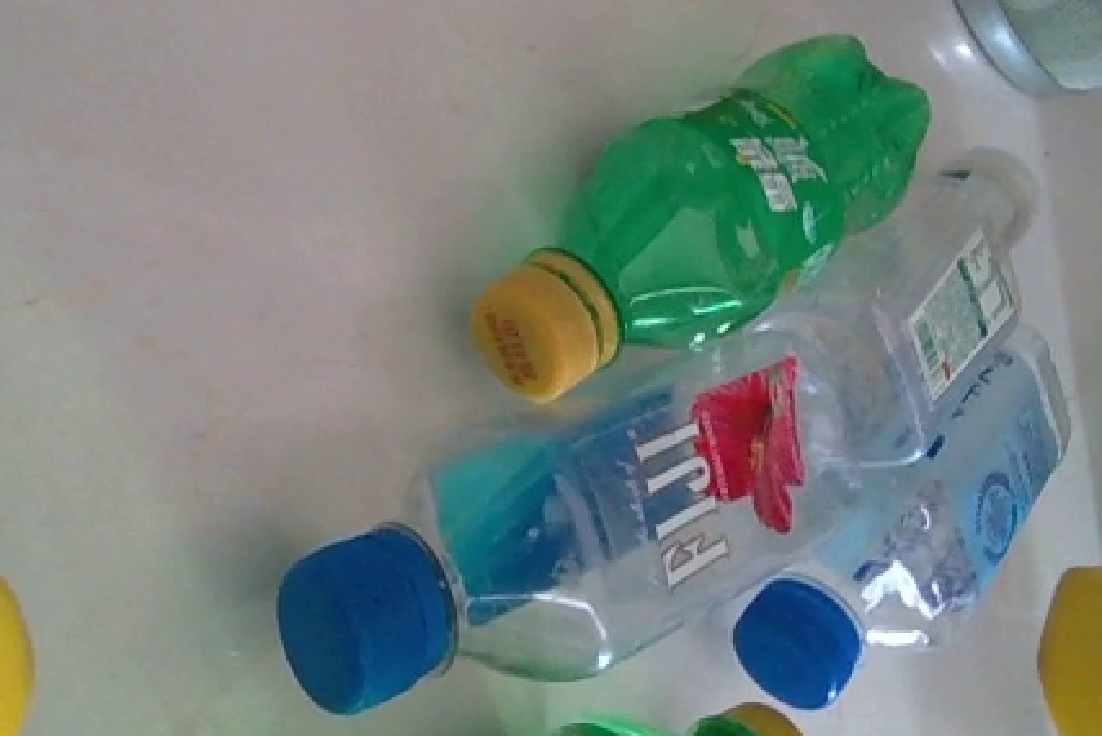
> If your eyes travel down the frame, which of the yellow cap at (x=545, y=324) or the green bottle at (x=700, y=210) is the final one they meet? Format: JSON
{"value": "the yellow cap"}
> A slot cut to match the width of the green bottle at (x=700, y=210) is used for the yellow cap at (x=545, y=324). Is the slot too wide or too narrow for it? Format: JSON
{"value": "too wide"}
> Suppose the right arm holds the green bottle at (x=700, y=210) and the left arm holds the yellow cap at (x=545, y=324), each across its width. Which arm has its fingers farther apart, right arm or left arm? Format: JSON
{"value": "right arm"}
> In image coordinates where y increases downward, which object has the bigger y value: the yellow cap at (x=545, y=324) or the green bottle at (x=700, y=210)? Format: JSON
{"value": "the yellow cap"}
